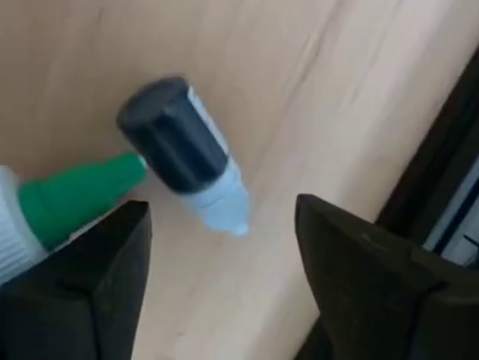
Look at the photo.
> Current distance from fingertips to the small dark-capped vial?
3 cm.
